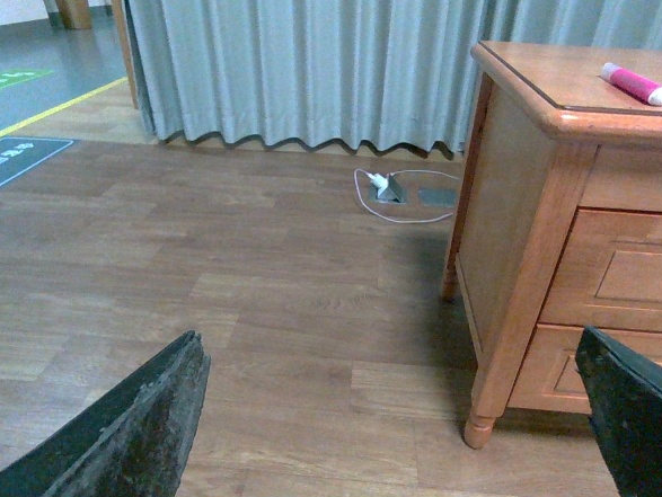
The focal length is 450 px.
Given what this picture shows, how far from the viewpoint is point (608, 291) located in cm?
48.1

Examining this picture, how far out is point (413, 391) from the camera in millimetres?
769

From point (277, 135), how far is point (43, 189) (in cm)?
79.2

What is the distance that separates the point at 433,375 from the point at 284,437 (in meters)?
0.288

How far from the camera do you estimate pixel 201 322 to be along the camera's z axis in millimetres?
914

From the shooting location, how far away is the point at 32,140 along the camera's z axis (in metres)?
1.747

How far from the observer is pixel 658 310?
19.19 inches

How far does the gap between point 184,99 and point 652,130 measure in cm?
154.0

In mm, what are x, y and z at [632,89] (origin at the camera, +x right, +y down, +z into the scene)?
(286, -151, 420)

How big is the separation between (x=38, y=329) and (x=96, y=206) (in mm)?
512

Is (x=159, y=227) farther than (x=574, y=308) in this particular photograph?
Yes

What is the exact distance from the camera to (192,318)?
92.7cm

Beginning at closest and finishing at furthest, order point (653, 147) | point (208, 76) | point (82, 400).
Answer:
point (653, 147) → point (82, 400) → point (208, 76)

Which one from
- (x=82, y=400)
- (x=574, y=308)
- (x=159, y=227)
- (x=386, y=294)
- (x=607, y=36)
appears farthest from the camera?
(x=607, y=36)

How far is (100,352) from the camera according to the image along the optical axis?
844 millimetres

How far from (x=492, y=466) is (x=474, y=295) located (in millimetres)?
256

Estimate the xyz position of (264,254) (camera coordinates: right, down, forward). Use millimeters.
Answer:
(-164, 14, 1123)

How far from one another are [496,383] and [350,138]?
1.284 m

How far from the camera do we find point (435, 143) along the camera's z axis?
69.67 inches

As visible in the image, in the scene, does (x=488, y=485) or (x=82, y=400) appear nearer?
(x=488, y=485)

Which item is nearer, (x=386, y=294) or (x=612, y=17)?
(x=386, y=294)

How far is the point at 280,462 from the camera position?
0.653 meters

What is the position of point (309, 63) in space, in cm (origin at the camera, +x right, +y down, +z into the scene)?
(-7.3, -63.7, 156.3)
